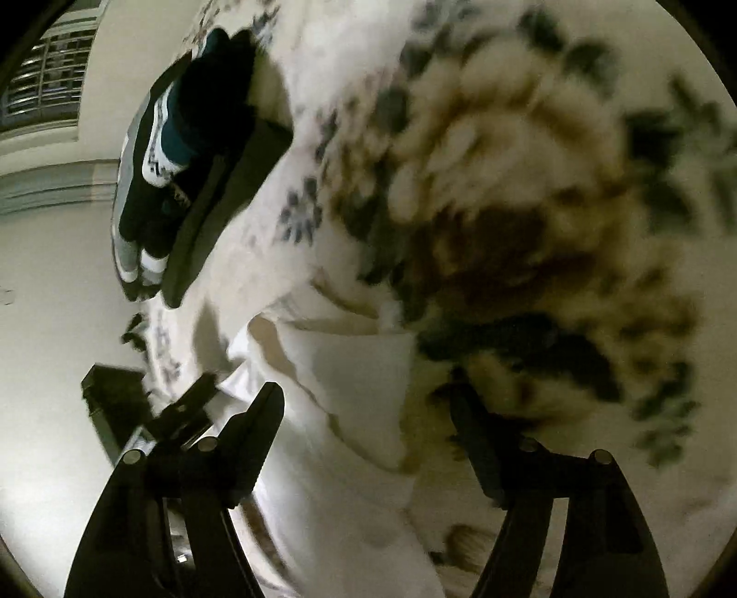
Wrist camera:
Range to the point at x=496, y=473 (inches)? 2.6 in
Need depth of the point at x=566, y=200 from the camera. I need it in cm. 7.5 cm
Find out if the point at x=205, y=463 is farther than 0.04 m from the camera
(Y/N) Y
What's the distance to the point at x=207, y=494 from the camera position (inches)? 2.2 in
